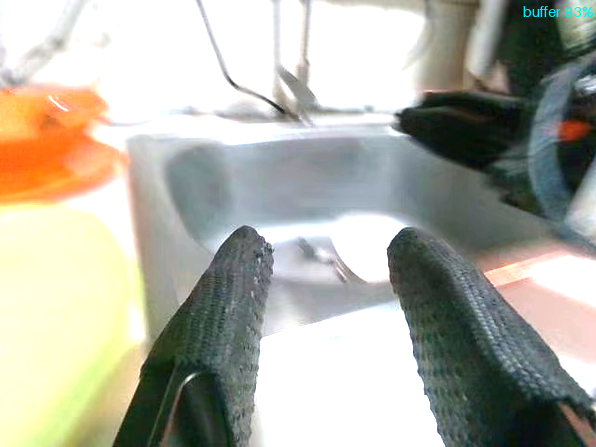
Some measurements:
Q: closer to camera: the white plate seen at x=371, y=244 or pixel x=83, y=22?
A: Pixel x=83, y=22
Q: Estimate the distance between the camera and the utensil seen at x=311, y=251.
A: About 582 millimetres
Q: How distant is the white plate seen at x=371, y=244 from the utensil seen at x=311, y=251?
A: About 104 millimetres
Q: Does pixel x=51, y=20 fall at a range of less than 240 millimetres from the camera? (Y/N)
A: N
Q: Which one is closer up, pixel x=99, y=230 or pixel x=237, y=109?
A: Pixel x=99, y=230
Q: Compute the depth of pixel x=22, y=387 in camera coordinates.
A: About 144 millimetres
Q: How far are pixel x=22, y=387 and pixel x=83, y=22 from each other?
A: About 478 millimetres
